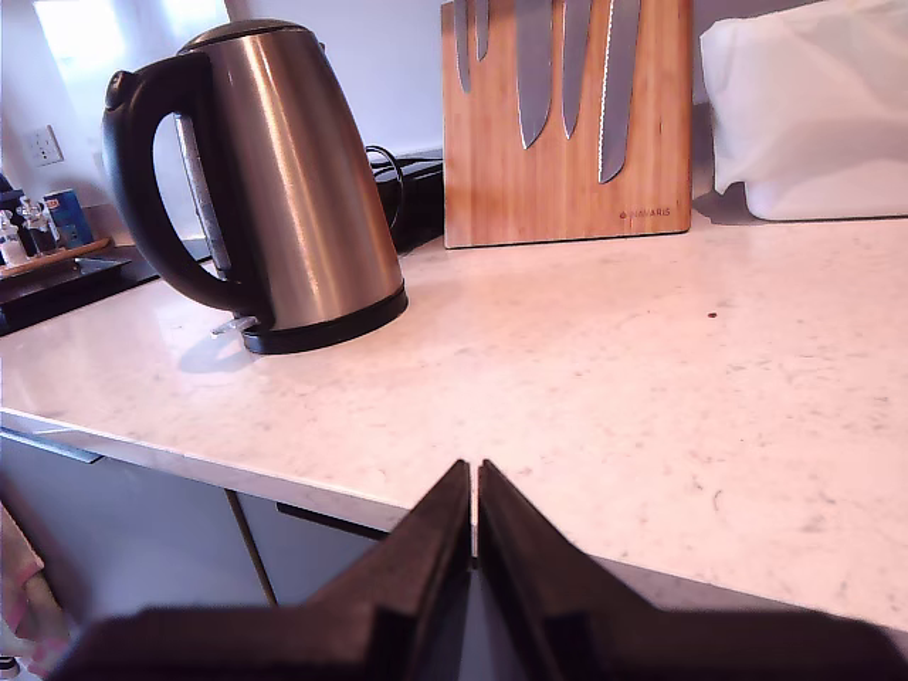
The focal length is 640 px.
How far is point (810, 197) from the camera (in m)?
0.566
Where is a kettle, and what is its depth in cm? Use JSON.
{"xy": [290, 179], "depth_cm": 48.5}
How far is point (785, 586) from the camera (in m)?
0.210
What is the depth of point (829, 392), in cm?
31.0
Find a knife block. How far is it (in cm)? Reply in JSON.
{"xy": [490, 170], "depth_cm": 73.7}
